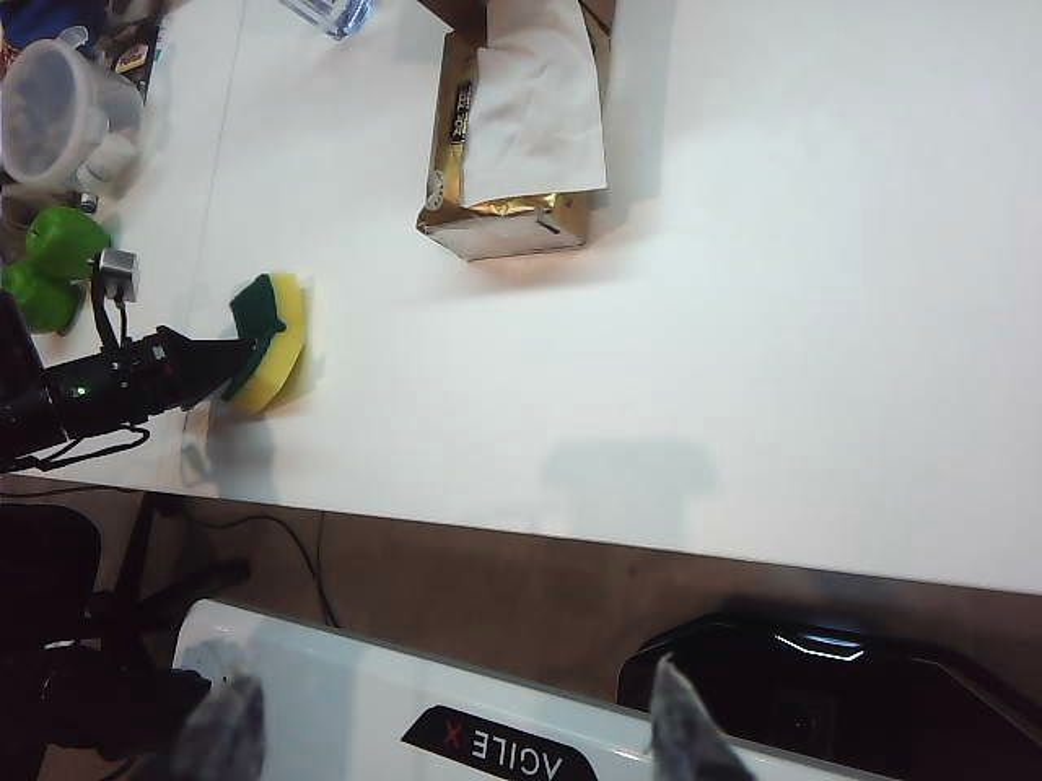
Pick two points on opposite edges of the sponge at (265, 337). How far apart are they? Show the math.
True span ~ 11.2 cm
Opposite edges: (260, 410), (270, 275)
Span in pixels = sqrt((270 - 260)**2 + (410 - 275)**2) = 135 px
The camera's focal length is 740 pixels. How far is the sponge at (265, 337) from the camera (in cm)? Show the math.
Distance = focal length * true span / span in pixels = 740 * 11.2 / 135 = 61.4 cm
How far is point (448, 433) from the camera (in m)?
0.492
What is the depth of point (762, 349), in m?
0.376
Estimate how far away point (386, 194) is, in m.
0.579
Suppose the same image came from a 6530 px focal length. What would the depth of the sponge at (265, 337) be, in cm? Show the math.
Distance = focal length * true span / span in pixels = 6530 * 11.2 / 135 = 541.7 cm
